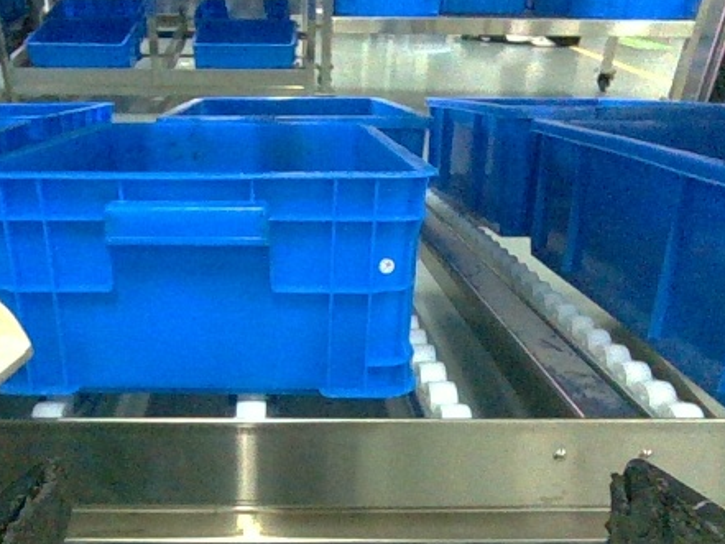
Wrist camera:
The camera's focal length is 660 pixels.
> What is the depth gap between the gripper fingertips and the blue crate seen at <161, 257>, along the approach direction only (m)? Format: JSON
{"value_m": 0.330}
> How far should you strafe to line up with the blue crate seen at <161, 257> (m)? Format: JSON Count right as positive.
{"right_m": -0.091}
